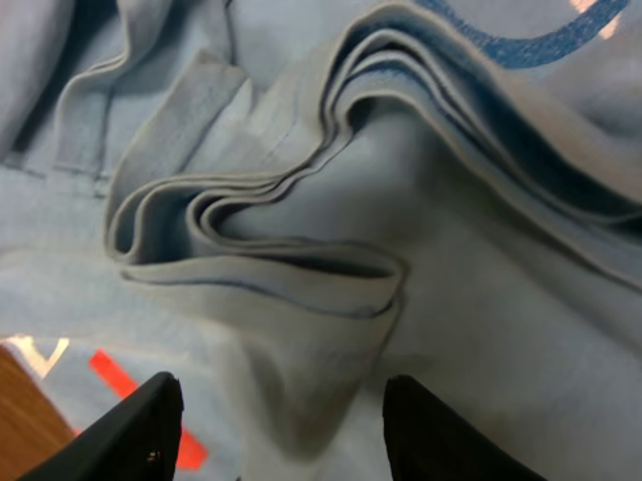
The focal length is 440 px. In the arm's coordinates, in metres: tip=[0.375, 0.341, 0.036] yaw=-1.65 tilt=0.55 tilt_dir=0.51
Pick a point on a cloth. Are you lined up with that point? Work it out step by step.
Cloth: pixel (416, 211)
Going straight down, the gripper lands at: (309, 369)
Offset right in the picture ≈ 0.028 m
Offset up in the picture ≈ 0.042 m
Picture right, in the arm's axes = (cos(yaw), sin(yaw)) = (cos(-1.65), sin(-1.65)) = (-0.079, -0.997)
Picture up, in the arm's axes = (-sin(yaw), cos(yaw)) = (0.997, -0.079)
Move = offset right · picture right + offset up · picture up = 0.028 · (-0.079, -0.997) + 0.042 · (0.997, -0.079) = (0.040, -0.031) m
New position = tip + move = (0.375, 0.341) + (0.040, -0.031) = (0.415, 0.310) m
Length of the move = √(0.040² + (-0.031)²) = 0.051 m
Lined up (within 0.02 m)? 0.051 ≥ 0.02, so no
